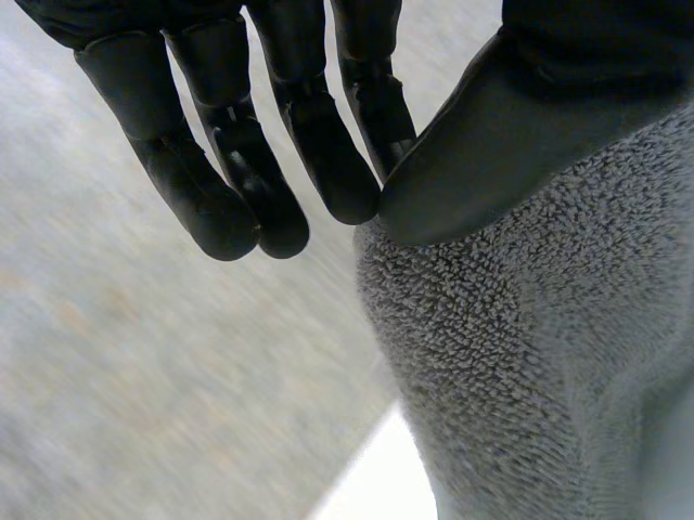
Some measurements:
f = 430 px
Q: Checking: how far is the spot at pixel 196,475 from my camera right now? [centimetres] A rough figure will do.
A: 57 centimetres
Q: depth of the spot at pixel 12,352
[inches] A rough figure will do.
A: 22 inches
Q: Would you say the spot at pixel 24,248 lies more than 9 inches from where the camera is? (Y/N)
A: Y
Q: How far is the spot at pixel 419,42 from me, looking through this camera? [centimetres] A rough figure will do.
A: 77 centimetres
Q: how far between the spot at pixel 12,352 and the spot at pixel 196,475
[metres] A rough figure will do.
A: 0.29 metres
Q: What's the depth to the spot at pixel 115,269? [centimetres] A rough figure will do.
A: 60 centimetres
